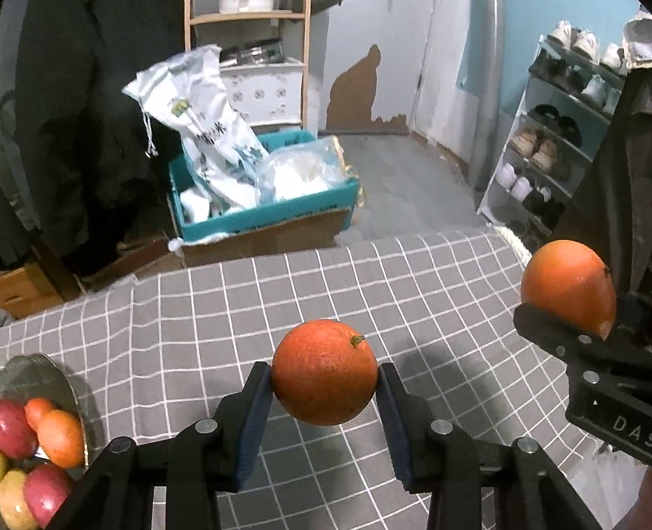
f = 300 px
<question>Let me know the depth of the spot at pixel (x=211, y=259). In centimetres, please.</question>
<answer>Roughly 52.3 centimetres from the viewpoint.</answer>
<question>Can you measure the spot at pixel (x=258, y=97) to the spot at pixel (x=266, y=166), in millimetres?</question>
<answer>Roughly 248 millimetres in a straight line.</answer>
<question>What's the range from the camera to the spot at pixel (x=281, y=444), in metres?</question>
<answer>It's 0.240 metres away.</answer>
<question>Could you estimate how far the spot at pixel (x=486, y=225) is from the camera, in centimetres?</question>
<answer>118.7 centimetres or so.</answer>
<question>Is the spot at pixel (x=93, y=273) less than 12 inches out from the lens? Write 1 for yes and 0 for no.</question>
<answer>0</answer>
